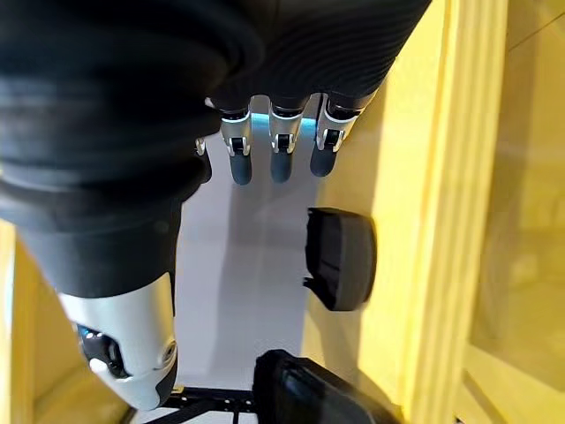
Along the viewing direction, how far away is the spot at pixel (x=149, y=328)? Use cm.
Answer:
8.6
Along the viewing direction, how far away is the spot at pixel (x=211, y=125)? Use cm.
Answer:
6.6
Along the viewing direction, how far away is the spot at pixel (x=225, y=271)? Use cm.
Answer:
66.2
